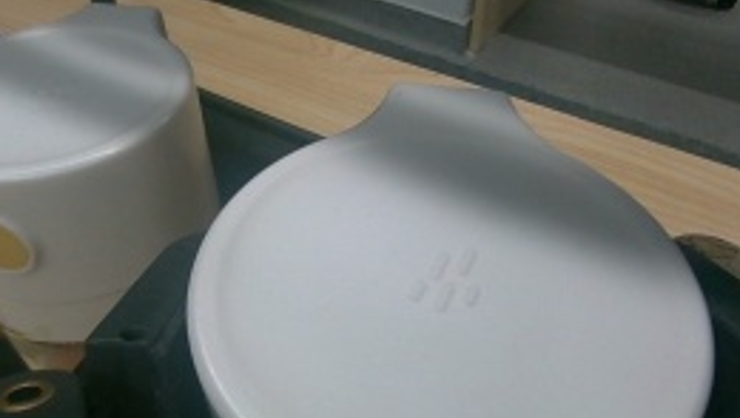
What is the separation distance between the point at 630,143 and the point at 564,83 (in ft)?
4.23

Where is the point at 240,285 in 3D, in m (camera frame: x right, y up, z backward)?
(-0.013, -0.008, -0.062)

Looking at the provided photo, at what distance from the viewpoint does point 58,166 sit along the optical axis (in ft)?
0.35

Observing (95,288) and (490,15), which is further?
(490,15)

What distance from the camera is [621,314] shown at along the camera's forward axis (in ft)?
0.20

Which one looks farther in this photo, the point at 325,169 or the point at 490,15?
the point at 490,15

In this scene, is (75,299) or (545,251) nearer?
(545,251)

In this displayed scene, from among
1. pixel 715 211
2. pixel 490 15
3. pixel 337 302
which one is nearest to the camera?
pixel 337 302

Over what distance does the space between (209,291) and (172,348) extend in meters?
0.01

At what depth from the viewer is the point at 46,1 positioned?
1.527 feet

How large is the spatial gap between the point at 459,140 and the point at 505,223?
1.5cm

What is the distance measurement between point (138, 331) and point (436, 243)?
0.04m

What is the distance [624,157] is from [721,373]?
295mm

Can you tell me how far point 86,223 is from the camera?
113 mm

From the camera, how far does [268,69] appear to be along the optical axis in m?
0.40

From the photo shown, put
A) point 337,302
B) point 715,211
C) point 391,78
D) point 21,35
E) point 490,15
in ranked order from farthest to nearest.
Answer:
point 490,15 > point 391,78 > point 715,211 > point 21,35 > point 337,302

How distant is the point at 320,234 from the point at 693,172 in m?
0.33

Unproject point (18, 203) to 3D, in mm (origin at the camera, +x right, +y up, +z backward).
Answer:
(-61, 1, -107)

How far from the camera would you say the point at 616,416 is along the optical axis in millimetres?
53

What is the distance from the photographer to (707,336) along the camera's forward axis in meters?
0.06

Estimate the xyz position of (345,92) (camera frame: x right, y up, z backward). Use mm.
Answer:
(-15, 71, -384)

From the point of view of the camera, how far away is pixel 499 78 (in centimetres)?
158.3

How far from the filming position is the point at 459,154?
77 millimetres
